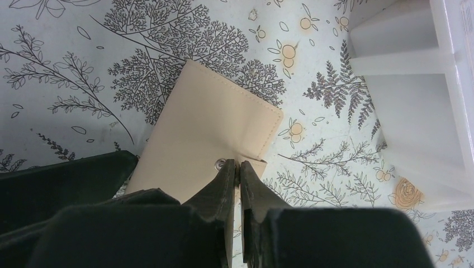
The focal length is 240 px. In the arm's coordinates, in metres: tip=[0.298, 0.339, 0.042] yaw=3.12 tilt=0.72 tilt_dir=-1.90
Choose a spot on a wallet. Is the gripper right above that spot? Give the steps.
Wallet: at (218, 124)
Where the gripper would land: (230, 157)
Gap right in the image ≈ -0.008 m
Gap up in the image ≈ 0.023 m
Image right, in the arm's axes = (cos(yaw), sin(yaw)) = (cos(3.12), sin(3.12)) = (-1.000, 0.022)
Image up, in the arm's axes = (-sin(yaw), cos(yaw)) = (-0.022, -1.000)
Move = gap right × image right + gap up × image up = -0.008 × (-1.000, 0.022) + 0.023 × (-0.022, -1.000) = (0.007, -0.023) m
Target = tip + move = (0.298, 0.339) + (0.007, -0.023) = (0.305, 0.316) m
Length of the move = √(0.007² + (-0.023)²) = 0.024 m
Lined up (within 0.02 m)? 0.024 ≥ 0.02, so no
